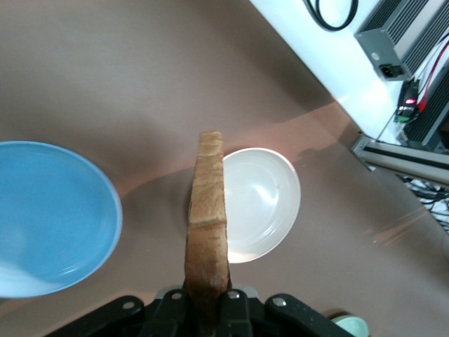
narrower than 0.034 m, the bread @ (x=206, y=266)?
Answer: yes
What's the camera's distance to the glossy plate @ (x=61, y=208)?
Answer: Approximately 35.2 cm.
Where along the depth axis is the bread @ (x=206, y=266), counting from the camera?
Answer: 12.5 cm or so.
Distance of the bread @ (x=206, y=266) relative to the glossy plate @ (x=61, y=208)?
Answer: Around 30.7 cm, point to point.
